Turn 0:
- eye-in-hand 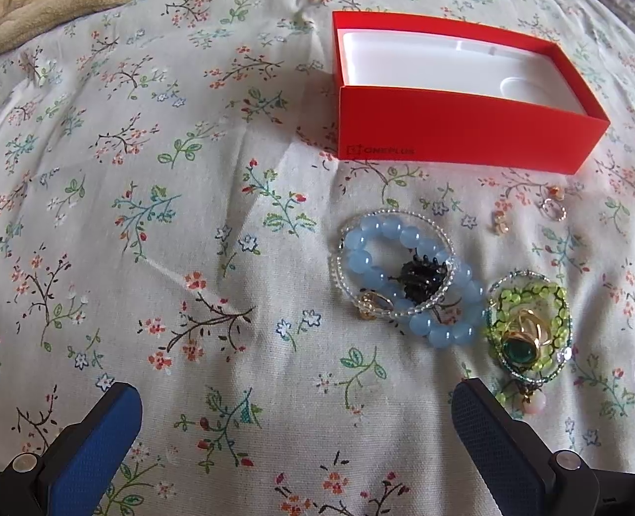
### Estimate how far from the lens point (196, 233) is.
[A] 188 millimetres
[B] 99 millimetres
A

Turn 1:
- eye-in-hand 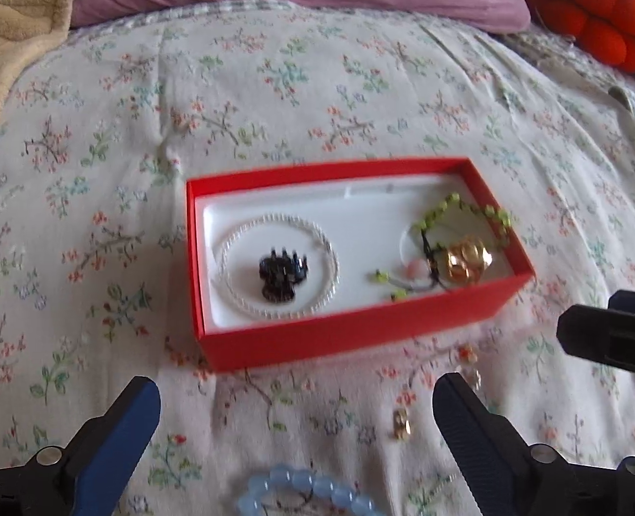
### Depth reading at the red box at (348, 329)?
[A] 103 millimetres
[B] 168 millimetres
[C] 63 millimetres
B

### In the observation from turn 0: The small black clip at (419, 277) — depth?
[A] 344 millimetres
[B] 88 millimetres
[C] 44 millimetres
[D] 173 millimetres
D

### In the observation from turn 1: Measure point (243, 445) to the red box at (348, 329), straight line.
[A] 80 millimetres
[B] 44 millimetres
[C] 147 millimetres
A

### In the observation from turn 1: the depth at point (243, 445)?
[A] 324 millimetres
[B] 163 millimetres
B

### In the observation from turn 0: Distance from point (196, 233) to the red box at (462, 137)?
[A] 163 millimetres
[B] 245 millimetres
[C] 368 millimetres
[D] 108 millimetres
A

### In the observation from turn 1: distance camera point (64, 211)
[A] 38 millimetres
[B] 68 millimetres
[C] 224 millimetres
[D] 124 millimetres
C

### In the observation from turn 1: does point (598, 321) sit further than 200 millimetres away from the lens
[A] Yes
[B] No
B

